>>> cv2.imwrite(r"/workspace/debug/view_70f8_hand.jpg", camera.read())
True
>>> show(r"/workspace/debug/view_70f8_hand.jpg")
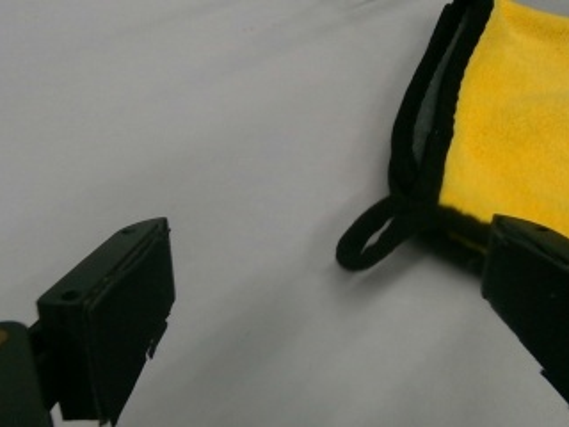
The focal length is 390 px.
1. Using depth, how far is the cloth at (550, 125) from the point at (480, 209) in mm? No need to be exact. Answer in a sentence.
In the real scene, the cloth at (550, 125) and the point at (480, 209) are separated by 75 millimetres, point to point.
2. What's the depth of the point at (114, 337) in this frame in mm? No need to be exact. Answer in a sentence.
The point at (114, 337) is at a depth of 70 millimetres.
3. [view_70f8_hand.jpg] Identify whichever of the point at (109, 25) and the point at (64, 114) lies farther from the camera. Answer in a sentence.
Between the point at (109, 25) and the point at (64, 114), the greater distance from the camera belongs to the point at (109, 25).
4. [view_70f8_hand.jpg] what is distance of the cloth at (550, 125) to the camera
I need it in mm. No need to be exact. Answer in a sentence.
Measured from the camera, the cloth at (550, 125) is 191 millimetres away.
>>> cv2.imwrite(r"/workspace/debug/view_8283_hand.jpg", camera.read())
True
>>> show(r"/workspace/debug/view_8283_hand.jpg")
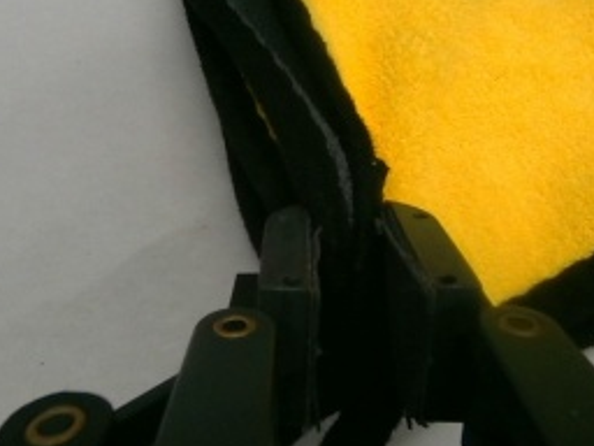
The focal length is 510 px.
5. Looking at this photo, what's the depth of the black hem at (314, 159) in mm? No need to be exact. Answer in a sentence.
The black hem at (314, 159) lies at roughly 110 millimetres from the camera.
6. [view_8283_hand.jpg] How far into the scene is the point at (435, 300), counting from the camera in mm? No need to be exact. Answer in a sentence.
The point at (435, 300) sits 72 millimetres from the camera.
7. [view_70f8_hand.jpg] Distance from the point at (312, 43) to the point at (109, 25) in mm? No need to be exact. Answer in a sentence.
The estimated distance from the point at (312, 43) to the point at (109, 25) is 128 millimetres.
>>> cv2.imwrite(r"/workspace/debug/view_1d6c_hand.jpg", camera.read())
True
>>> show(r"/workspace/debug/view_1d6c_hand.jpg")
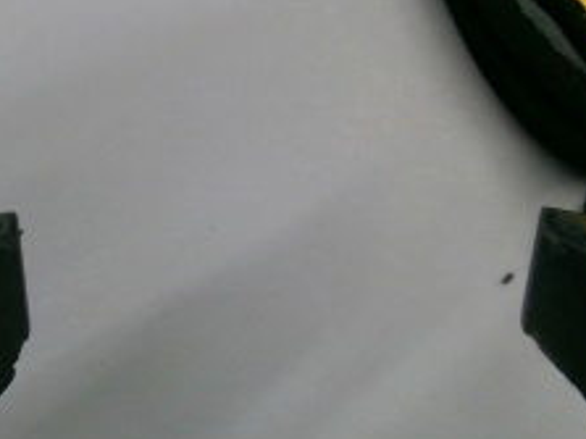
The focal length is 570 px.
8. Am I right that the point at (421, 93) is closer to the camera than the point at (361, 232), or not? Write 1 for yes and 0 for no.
0
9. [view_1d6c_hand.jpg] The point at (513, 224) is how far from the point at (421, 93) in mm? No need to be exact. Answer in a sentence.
The straight-line distance between the point at (421, 93) and the point at (513, 224) is 49 millimetres.
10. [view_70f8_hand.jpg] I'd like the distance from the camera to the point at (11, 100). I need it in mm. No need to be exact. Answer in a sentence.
The point at (11, 100) is at a depth of 201 millimetres.
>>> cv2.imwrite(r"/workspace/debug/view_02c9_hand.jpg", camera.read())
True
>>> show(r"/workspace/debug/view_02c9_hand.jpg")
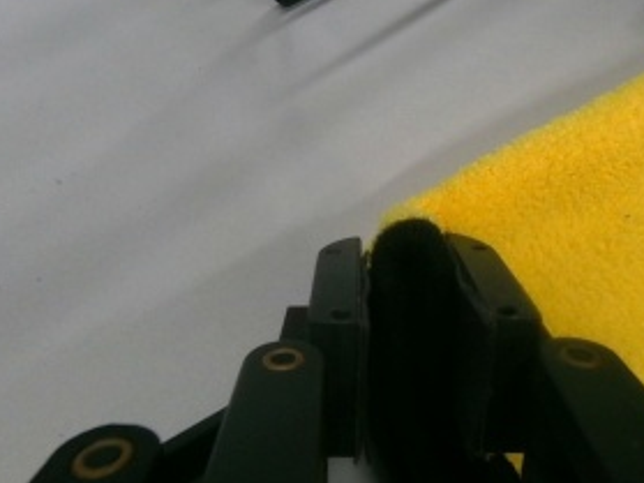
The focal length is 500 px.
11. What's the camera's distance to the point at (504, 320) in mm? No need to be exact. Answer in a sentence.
The camera is separated from the point at (504, 320) by 67 millimetres.
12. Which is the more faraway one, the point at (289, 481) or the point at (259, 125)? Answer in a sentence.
Of the point at (289, 481) and the point at (259, 125), the more distant from the viewpoint is the point at (259, 125).
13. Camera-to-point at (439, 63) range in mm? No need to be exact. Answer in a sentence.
The point at (439, 63) sits 146 millimetres from the camera.
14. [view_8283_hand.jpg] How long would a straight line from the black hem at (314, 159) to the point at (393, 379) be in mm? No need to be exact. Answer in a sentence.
The distance from the black hem at (314, 159) to the point at (393, 379) is 48 millimetres.
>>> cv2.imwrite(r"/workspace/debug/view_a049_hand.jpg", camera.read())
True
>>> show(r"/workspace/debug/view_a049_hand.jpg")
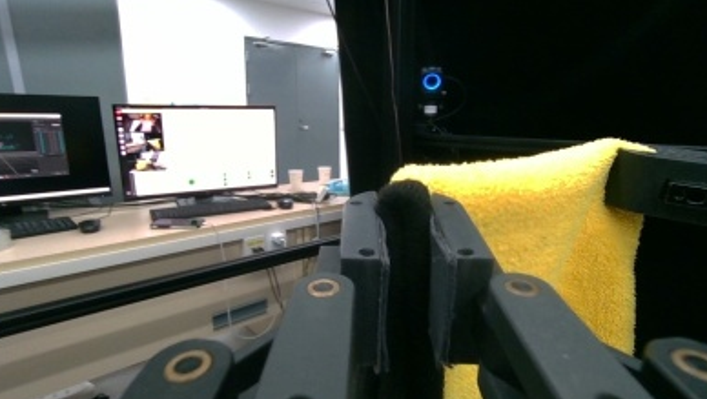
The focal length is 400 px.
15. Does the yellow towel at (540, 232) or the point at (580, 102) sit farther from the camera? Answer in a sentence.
Ranking the yellow towel at (540, 232) and the point at (580, 102) by depth, the farther comes out as the point at (580, 102).
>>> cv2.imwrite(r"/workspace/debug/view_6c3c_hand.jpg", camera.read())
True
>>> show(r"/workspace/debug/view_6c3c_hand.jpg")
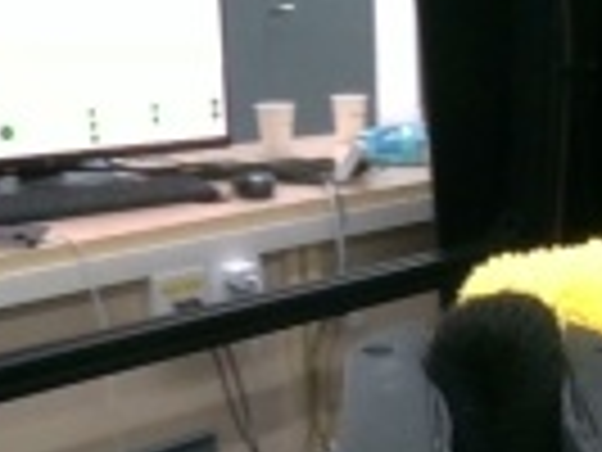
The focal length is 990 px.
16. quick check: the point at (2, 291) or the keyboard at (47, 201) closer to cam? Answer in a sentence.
Of the point at (2, 291) and the keyboard at (47, 201), the shallower in depth is the point at (2, 291).
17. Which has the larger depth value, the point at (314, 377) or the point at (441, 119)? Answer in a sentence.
Seen from the camera, of the point at (314, 377) and the point at (441, 119) the further one is the point at (314, 377).
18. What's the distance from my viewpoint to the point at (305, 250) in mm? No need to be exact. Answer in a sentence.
From the viewpoint of this photo, the point at (305, 250) is 1490 millimetres away.
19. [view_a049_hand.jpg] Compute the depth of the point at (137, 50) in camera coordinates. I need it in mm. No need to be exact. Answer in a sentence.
Measured from the camera, the point at (137, 50) is 3292 millimetres away.
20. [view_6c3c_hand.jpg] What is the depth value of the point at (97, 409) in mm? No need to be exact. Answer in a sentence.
From the lens, the point at (97, 409) is about 1362 millimetres away.
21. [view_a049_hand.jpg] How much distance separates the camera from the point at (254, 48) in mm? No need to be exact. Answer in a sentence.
The scene depth at the point at (254, 48) is 4357 millimetres.
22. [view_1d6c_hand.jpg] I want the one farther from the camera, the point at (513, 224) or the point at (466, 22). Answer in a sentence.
For the point at (513, 224) versus the point at (466, 22), the deeper object is the point at (466, 22).
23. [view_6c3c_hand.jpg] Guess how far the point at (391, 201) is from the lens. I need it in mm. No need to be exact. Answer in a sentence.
The camera is separated from the point at (391, 201) by 1552 millimetres.
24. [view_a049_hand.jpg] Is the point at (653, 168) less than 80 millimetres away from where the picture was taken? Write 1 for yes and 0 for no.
0
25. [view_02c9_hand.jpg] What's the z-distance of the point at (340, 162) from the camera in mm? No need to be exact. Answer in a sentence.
Measured from the camera, the point at (340, 162) is 129 millimetres away.
